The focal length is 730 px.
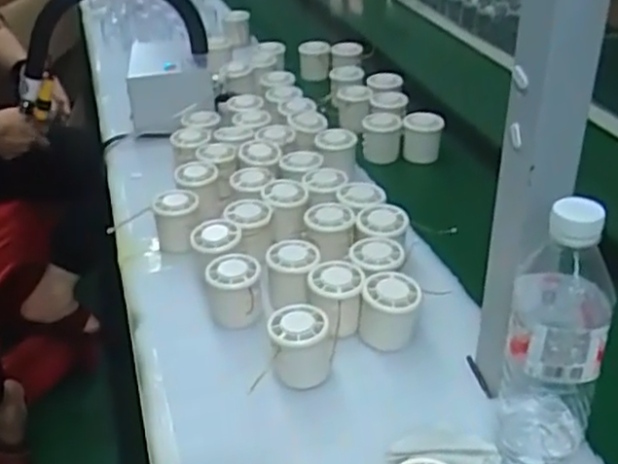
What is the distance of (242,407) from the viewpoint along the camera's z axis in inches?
25.40

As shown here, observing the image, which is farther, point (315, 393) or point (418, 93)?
point (418, 93)

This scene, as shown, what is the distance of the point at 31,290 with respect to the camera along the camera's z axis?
1.564m

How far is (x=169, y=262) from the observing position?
2.759 ft

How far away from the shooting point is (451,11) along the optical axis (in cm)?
167.0

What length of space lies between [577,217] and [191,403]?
36.7 cm

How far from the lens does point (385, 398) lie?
2.136 feet

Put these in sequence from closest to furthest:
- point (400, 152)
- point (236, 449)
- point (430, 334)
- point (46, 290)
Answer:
point (236, 449) → point (430, 334) → point (400, 152) → point (46, 290)

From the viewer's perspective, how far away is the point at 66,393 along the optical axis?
5.645 ft

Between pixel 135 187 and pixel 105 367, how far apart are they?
0.818 meters

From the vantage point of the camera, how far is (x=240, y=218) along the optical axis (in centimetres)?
81.8

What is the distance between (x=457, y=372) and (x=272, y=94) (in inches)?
23.85

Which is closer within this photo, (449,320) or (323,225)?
(449,320)

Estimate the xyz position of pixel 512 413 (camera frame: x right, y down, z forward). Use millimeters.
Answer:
(168, 151, 616)

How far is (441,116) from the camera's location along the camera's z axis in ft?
3.488

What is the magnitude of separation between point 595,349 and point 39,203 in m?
1.232

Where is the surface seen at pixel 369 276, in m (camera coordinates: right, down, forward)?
(0.059, 0.044, 0.718)

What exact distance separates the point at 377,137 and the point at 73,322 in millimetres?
913

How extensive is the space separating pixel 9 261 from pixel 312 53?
769 millimetres

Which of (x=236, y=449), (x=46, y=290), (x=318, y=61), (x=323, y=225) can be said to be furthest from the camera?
(x=46, y=290)

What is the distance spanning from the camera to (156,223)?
84.7 centimetres

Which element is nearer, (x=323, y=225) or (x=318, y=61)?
(x=323, y=225)

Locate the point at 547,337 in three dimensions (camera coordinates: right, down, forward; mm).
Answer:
(161, 71, 502)
